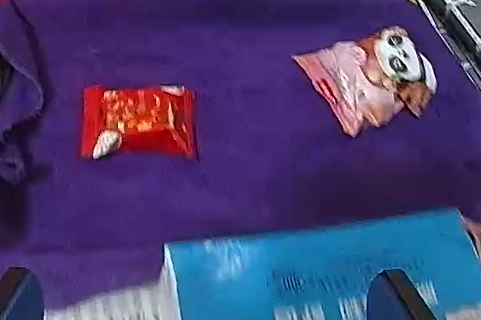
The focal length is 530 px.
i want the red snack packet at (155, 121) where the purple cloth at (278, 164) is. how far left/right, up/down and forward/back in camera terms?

right 0.075 metres, then down 0.026 metres, then forward 0.018 metres

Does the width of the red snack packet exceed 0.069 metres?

no

